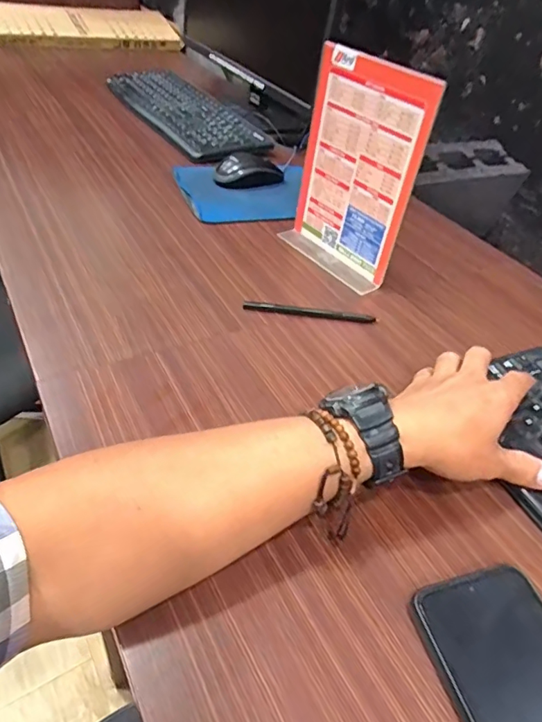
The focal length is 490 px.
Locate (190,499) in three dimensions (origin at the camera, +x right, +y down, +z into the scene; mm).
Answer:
(-42, 73, 260)

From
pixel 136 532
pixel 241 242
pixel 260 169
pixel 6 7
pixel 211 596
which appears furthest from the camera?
pixel 6 7

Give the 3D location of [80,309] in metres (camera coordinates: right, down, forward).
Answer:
(-0.181, -0.049, 0.470)

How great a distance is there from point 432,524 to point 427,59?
0.708 m

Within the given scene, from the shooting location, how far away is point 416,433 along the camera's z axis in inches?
11.78

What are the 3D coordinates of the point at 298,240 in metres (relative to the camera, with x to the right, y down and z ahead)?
(0.035, -0.152, 0.623)

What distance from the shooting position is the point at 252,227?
650 millimetres

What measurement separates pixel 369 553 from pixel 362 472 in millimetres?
67

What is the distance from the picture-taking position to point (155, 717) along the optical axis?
0.800 ft

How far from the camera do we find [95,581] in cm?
24.5

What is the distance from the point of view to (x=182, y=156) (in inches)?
30.97

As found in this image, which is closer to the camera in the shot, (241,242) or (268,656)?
(268,656)

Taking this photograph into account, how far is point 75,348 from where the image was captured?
434 mm

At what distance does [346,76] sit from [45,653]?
3.380 ft

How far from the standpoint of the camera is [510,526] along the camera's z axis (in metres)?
0.349

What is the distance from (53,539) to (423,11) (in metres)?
0.849

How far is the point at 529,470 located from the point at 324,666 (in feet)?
0.646

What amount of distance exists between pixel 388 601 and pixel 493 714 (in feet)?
0.236

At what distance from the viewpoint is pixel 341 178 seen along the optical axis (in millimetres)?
555

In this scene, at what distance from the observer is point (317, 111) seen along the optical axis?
54.8cm

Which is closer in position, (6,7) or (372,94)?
(372,94)

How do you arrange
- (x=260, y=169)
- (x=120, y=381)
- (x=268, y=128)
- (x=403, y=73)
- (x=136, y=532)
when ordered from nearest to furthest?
(x=136, y=532) < (x=120, y=381) < (x=403, y=73) < (x=260, y=169) < (x=268, y=128)

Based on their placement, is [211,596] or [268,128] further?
[268,128]
